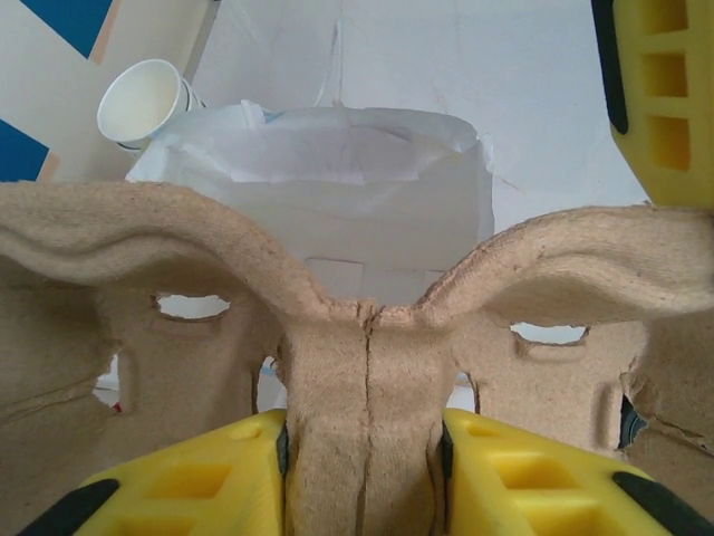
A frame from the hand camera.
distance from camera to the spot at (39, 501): 11 cm
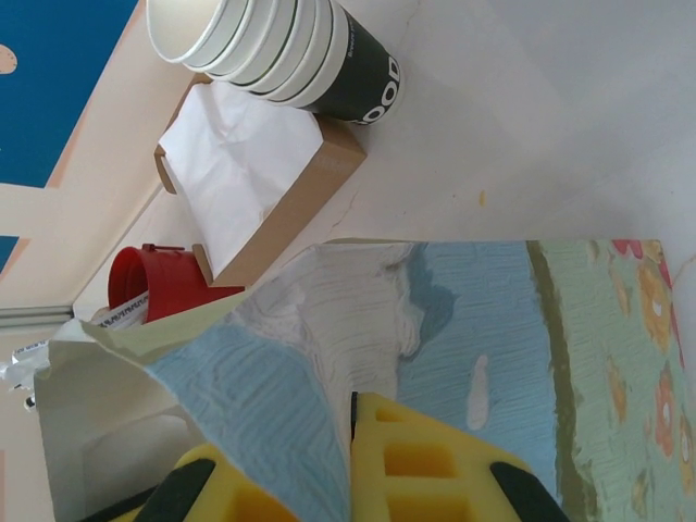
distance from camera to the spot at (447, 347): 13 cm
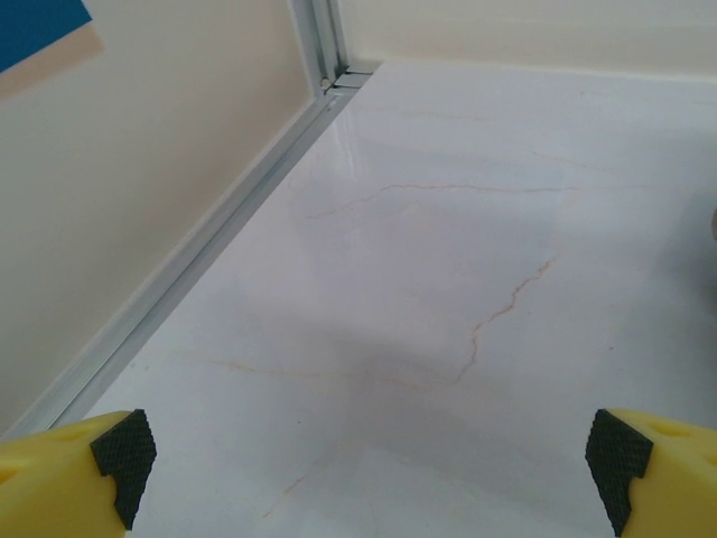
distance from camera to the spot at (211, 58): 37 cm
